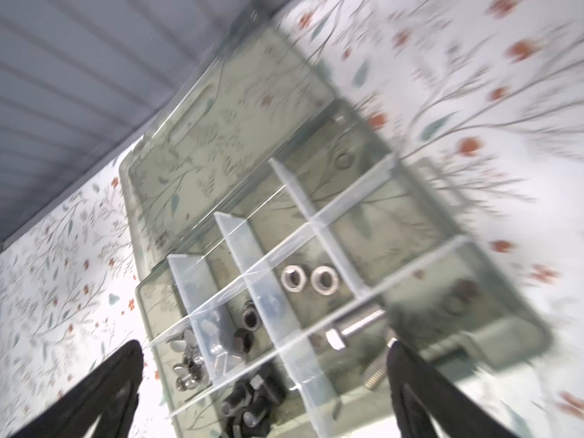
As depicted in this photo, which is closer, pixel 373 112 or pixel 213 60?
pixel 373 112

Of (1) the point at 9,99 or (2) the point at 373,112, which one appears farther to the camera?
(1) the point at 9,99

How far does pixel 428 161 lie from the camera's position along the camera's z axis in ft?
0.723

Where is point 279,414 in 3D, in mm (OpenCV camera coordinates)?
(-14, 179, 244)

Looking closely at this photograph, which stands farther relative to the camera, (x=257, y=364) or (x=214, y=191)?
(x=214, y=191)

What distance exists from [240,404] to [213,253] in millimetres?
148

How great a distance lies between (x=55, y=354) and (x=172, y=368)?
344 millimetres

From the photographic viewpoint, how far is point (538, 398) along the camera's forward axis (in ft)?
0.604

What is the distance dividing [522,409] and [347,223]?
0.536 feet

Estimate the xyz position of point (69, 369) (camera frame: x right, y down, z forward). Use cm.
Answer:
(-38.1, 24.2, 38.5)

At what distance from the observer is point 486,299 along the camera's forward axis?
0.197 meters

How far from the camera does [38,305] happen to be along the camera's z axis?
44.5 centimetres

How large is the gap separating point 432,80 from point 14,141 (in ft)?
1.904

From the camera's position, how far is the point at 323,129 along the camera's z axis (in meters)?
0.255

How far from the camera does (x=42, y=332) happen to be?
430 millimetres

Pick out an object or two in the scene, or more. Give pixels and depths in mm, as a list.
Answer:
- silver screw [356, 327]: 215 mm

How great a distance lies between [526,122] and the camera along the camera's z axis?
0.657ft

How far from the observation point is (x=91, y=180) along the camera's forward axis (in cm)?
41.7
